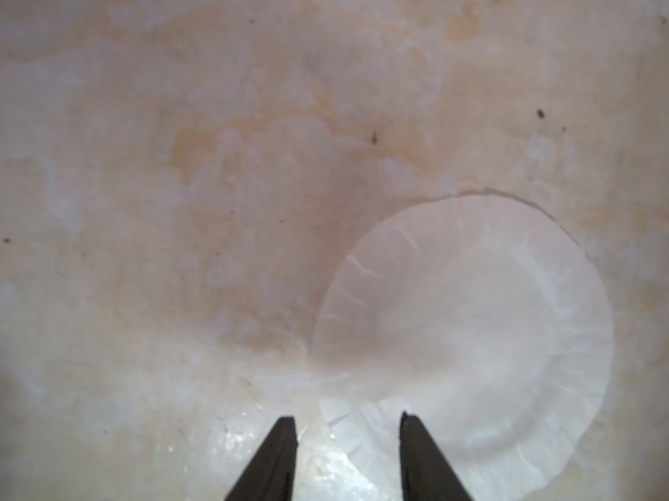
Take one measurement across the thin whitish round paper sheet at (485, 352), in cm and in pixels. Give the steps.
Actual size ~ 12.6 cm
Opposite edges: (315, 326), (609, 371)
Apparent size = sqrt((609 - 315)**2 + (371 - 326)**2) = 297 px
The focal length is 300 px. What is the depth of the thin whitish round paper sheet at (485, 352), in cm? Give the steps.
Depth = focal length * actual size / apparent size = 300 * 12.6 / 297 = 12.7 cm
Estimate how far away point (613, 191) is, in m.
0.122
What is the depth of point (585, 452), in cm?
13.0
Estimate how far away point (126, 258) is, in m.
0.117
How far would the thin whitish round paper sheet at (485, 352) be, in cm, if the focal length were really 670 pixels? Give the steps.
Depth = focal length * actual size / apparent size = 670 * 12.6 / 297 = 28.4 cm
